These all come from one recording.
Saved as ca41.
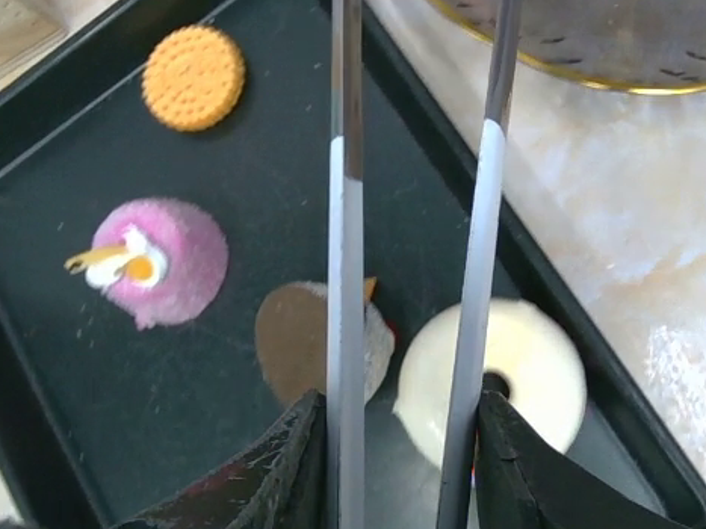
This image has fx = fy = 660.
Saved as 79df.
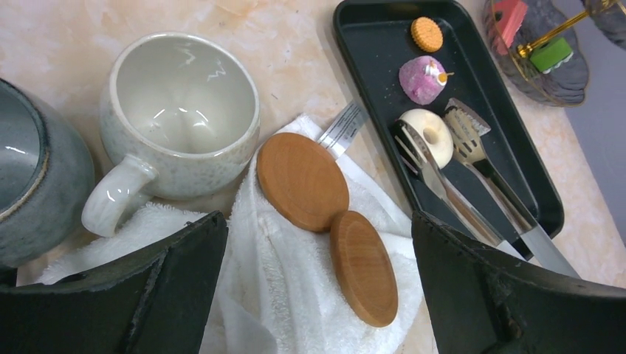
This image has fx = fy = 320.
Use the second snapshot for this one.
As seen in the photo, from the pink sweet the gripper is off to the left.
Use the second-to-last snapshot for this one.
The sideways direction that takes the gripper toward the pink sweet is left.
